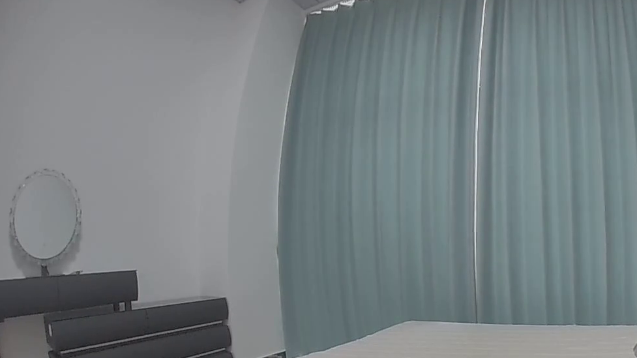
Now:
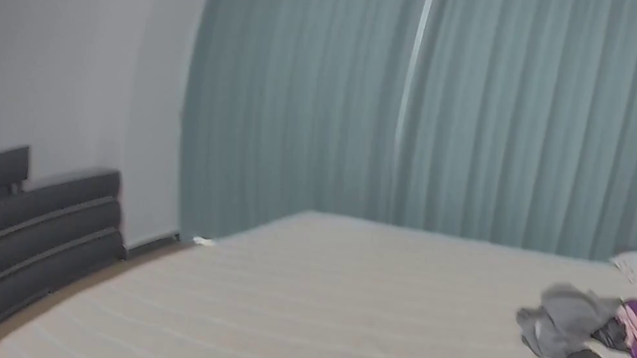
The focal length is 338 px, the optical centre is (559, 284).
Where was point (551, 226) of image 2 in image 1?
[630, 299]
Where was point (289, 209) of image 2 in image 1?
[387, 323]
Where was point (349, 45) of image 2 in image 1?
[419, 175]
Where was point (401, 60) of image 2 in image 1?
[466, 179]
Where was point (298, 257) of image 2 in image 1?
[407, 354]
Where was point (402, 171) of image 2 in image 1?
[485, 275]
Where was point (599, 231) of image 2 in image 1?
out of view
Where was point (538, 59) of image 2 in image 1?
[583, 152]
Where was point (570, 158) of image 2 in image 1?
[634, 232]
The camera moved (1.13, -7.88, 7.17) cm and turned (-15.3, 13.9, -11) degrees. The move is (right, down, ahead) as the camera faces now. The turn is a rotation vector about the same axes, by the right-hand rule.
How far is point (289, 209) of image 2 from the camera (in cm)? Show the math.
In image 1: (387, 323)
Lens distortion: too large to triangulate
Depth ≈ 167.1 cm
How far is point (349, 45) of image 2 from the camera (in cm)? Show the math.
In image 1: (419, 175)
Lens distortion: too large to triangulate
Depth ≈ 142.2 cm
